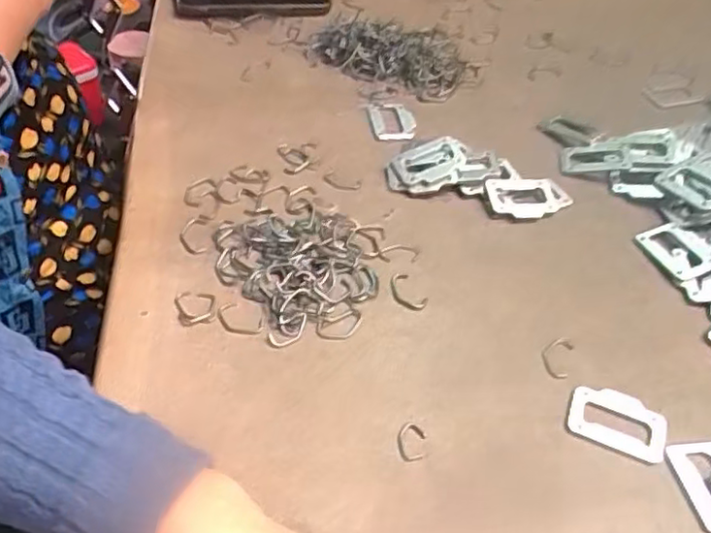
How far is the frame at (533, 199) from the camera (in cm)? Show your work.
Endpoints: (486, 201), (572, 200)
Actual span ≈ 6.7 cm
Span in pixels = √((572 - 486)² + (201 - 200)²) = 86 px
Focal length ≈ 650 px
Distance from the camera = focal length × actual span / span in pixels = 650 × 6.7 / 86 = 50.6 cm
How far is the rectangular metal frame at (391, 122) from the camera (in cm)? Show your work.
Endpoints: (369, 122), (416, 122)
Actual span ≈ 4.1 cm
Span in pixels = 416 - 369 = 47 px
Distance from the camera = focal length × actual span / span in pixels = 650 × 4.1 / 47 = 56.7 cm
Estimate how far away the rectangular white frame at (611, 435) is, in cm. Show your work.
Endpoints: (568, 403), (666, 441)
Actual span ≈ 6.1 cm
Span in pixels = √((666 - 568)² + (441 - 403)²) = 105 px
Distance from the camera = focal length × actual span / span in pixels = 650 × 6.1 / 105 = 37.8 cm
